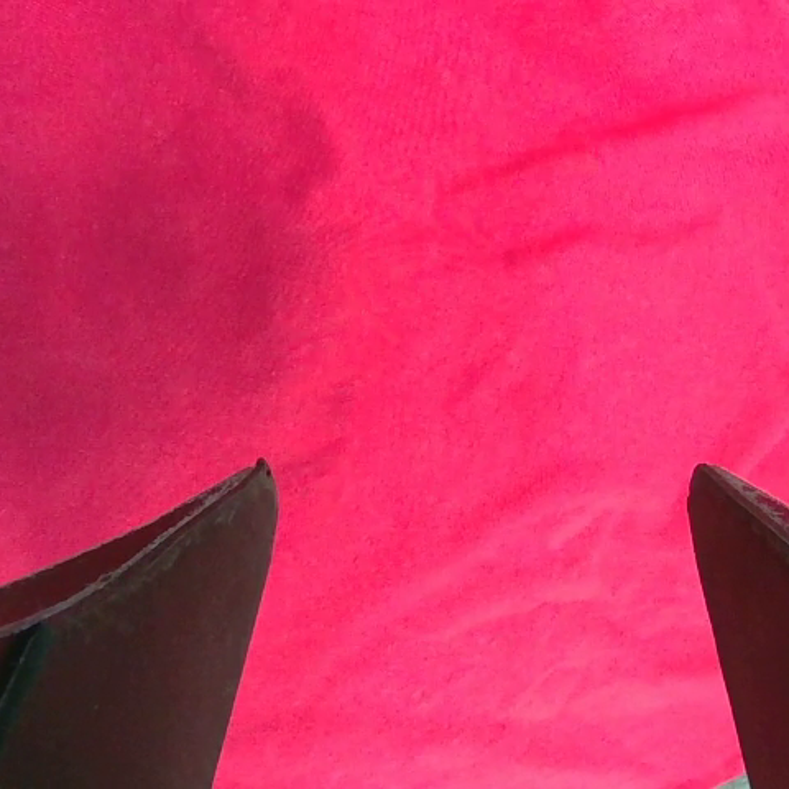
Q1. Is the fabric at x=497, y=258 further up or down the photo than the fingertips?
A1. up

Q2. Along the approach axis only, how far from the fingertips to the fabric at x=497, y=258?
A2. 0.087 metres

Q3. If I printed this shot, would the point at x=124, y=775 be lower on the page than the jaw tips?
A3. yes

